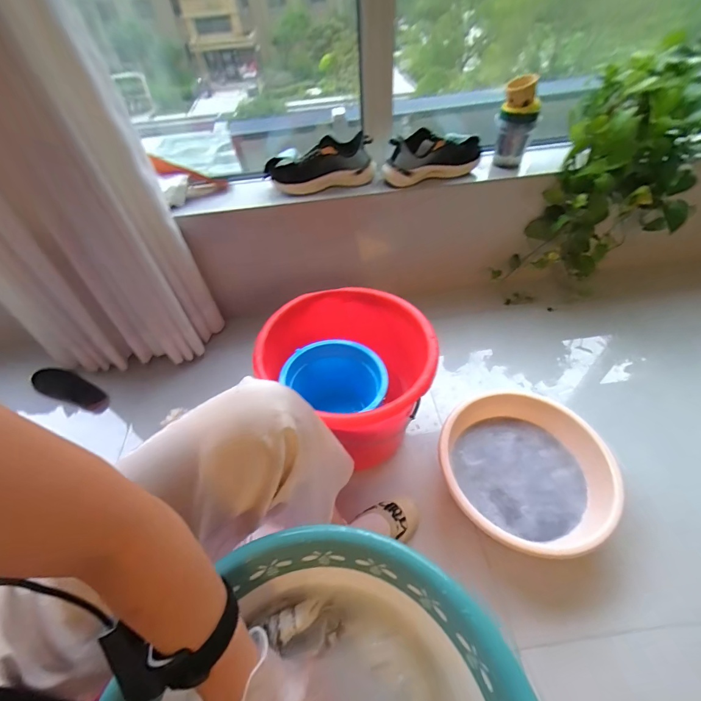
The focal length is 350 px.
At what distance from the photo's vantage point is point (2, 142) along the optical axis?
2.093 feet

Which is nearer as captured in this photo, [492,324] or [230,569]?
[230,569]

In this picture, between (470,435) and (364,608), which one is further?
(470,435)

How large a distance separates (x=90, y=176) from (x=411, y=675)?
967 mm

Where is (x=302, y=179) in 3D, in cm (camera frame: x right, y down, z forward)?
(-12.4, -44.2, 91.1)

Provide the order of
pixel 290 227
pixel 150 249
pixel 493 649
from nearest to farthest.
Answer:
pixel 493 649 < pixel 150 249 < pixel 290 227

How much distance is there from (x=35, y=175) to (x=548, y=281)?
4.460 ft

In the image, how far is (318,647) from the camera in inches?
14.88

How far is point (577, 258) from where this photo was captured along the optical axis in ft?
3.583

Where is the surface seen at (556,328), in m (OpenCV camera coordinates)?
(0.875, -0.092, 1.499)

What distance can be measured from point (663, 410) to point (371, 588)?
66.62 inches

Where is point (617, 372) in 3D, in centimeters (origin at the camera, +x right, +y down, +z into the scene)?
(121.8, 10.2, 160.9)

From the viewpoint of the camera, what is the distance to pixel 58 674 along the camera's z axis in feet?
1.074

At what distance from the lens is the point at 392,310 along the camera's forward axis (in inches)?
29.64

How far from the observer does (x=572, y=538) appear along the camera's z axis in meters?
0.626

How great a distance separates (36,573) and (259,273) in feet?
3.870

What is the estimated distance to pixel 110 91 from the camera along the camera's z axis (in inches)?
27.34

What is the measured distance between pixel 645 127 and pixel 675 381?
1107 millimetres

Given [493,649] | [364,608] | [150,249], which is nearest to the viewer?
[493,649]

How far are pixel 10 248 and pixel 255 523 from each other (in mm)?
869

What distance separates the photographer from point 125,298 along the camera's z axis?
92.1 centimetres

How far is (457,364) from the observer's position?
1608 millimetres

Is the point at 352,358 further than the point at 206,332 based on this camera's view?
No
